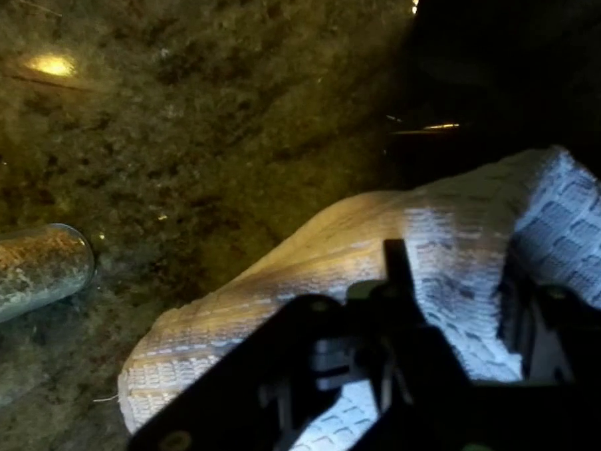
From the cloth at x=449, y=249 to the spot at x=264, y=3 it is 18 centimetres.
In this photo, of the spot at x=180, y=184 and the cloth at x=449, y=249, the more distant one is the spot at x=180, y=184.
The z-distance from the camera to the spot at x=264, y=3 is 26 centimetres.
